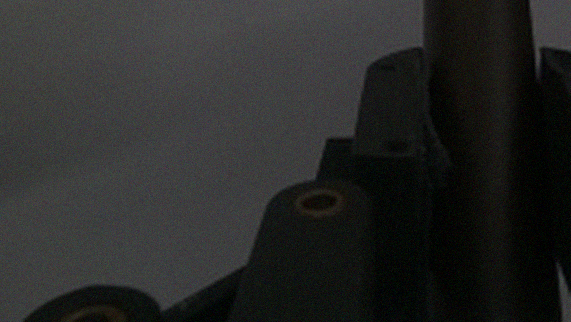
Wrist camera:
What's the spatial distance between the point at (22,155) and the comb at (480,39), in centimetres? Approx. 13.9 centimetres.
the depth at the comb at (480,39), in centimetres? Approx. 8.8 centimetres.
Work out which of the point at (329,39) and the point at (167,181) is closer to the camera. The point at (167,181).
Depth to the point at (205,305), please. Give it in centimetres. Approx. 7.4 centimetres.
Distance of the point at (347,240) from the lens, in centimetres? Approx. 6.5 centimetres.
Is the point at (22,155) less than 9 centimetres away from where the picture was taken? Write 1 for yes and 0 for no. 0
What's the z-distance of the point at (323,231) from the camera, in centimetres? Approx. 6.7 centimetres.
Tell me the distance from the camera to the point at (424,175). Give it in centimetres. Approx. 7.9 centimetres.
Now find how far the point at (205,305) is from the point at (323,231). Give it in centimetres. Approx. 1.6 centimetres.
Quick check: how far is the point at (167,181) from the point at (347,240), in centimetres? Approx. 13.9 centimetres.
